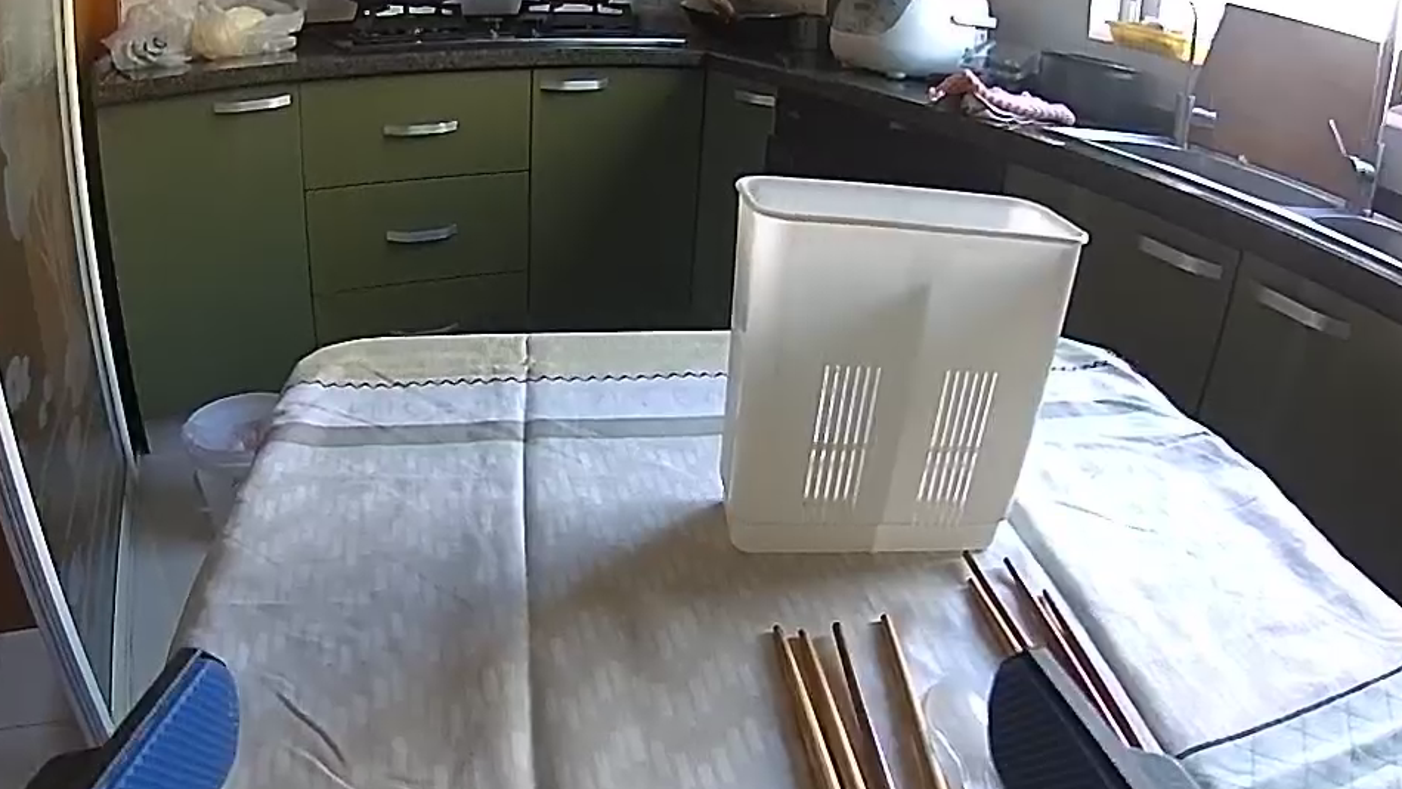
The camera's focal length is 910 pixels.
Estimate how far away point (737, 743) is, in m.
0.308
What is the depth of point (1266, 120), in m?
1.185
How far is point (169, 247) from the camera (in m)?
1.637
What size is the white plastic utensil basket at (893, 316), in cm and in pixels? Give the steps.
Physical size ≈ 16.7 cm
Opposite edges: (892, 550), (914, 187)
Apparent size = √((914 - 892)² + (550 - 187)²) = 364 px
